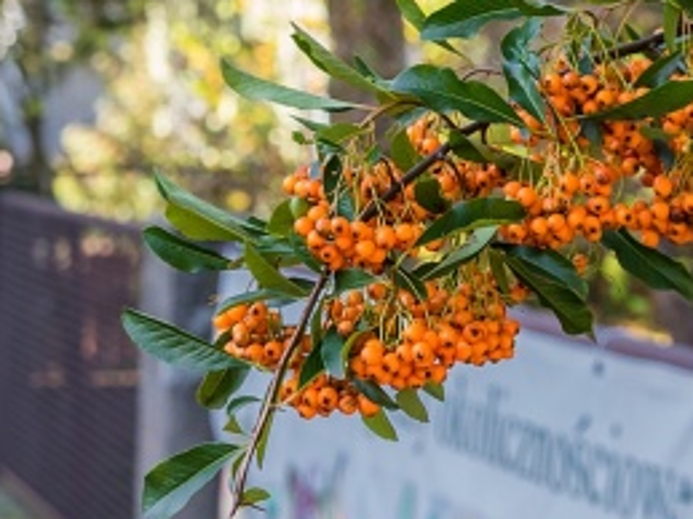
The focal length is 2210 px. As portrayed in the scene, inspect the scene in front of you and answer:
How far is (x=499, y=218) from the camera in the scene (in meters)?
1.78

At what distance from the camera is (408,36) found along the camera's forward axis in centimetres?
777

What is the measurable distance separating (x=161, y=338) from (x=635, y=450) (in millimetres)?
2385

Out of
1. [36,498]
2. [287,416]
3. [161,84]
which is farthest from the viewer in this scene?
[161,84]

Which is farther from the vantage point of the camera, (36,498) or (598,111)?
(36,498)

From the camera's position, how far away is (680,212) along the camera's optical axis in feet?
6.27

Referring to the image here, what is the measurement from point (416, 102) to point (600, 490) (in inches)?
99.7

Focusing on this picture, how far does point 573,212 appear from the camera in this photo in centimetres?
179

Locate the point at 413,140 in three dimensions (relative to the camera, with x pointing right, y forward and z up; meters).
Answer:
(0.06, 1.90, 0.10)

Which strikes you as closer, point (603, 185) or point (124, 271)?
point (603, 185)

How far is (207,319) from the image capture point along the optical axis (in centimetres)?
675

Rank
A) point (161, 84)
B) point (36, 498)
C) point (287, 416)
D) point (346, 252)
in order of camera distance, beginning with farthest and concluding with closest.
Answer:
point (161, 84)
point (36, 498)
point (287, 416)
point (346, 252)

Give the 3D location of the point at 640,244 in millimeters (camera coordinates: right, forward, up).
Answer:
(265, 1986, 13)

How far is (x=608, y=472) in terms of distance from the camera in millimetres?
4243

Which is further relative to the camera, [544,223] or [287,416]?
[287,416]

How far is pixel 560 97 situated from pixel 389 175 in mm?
162

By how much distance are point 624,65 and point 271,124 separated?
7.48m

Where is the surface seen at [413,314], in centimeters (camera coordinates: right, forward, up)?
(5, 177, -4)

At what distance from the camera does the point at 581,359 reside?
435 centimetres

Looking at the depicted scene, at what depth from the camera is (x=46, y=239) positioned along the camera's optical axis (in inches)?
358

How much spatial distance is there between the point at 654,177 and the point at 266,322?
14.9 inches

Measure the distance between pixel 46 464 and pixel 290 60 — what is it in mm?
2022

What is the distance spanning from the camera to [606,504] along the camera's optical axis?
425cm
